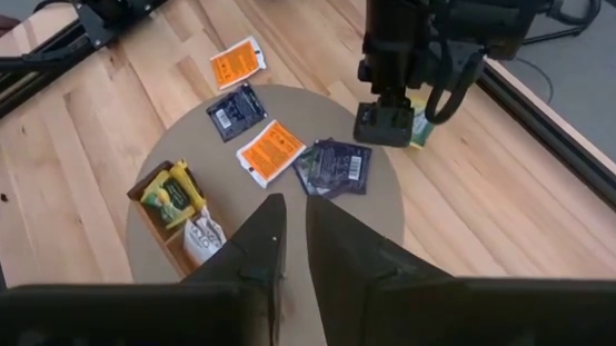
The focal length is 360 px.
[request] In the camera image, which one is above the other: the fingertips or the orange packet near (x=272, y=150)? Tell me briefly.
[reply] The orange packet near (x=272, y=150) appears above the fingertips in the camera image.
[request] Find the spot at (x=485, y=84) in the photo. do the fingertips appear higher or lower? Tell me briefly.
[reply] In the photo, the fingertips appear lower than the spot at (x=485, y=84).
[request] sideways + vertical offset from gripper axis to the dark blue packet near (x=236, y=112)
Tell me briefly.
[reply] Go 2.0 inches left and 3.3 inches down.
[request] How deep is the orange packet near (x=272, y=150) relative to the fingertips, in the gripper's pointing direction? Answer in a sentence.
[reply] The fingertips would draw even with the orange packet near (x=272, y=150) after a forward move of 14.6 inches.
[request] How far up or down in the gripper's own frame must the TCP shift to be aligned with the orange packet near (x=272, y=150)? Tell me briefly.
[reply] Move 4.9 inches down.
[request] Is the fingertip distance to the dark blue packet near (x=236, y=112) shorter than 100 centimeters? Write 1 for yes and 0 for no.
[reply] 1
